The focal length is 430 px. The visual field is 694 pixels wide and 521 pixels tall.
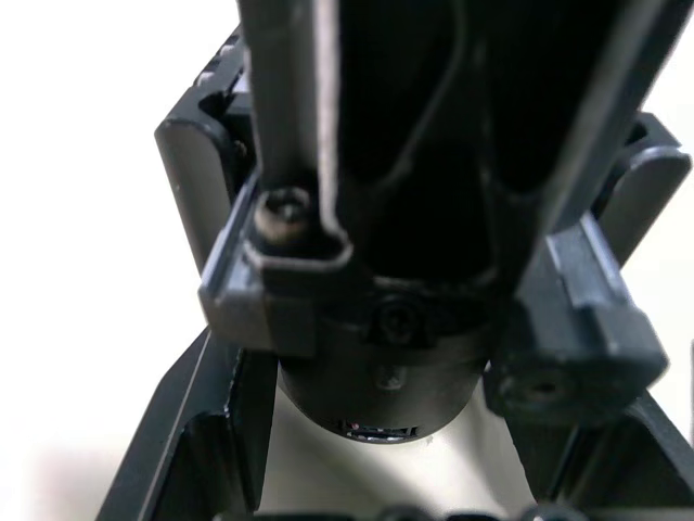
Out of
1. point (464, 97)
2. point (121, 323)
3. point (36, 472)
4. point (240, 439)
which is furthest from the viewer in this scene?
point (121, 323)

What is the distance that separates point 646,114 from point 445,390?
50 mm

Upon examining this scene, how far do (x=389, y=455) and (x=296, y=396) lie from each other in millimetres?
25

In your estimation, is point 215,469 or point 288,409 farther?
point 288,409

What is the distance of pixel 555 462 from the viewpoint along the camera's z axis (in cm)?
6.6

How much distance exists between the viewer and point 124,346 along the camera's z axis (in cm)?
9.9

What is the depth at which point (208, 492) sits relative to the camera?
63 mm

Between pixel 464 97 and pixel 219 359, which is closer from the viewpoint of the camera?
pixel 464 97

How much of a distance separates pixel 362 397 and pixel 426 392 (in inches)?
0.41

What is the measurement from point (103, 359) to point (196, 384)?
49 millimetres

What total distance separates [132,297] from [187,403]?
2.35 inches

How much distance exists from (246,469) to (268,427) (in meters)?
0.011

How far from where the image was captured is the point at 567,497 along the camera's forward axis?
0.066m

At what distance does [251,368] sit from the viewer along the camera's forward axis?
0.222 feet

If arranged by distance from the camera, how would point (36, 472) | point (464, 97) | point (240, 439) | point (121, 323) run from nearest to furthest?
point (464, 97) < point (240, 439) < point (36, 472) < point (121, 323)

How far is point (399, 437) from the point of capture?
0.079 m

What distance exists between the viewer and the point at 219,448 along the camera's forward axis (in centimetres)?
6.2

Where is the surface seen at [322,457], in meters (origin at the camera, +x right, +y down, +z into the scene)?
(-0.005, 0.041, 0.085)

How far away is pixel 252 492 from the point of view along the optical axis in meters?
0.067

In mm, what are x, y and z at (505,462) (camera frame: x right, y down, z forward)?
(33, 43, 86)

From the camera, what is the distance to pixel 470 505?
0.082 meters

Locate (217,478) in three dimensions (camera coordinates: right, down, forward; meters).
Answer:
(-0.020, 0.034, 0.063)
